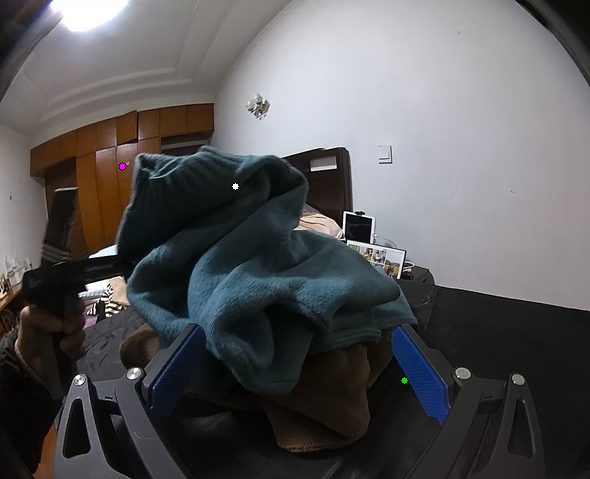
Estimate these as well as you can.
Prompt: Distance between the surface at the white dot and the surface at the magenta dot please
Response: 350.1 centimetres

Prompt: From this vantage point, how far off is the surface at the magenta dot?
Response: 233.7 centimetres

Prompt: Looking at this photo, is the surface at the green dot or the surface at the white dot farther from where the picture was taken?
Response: The surface at the green dot

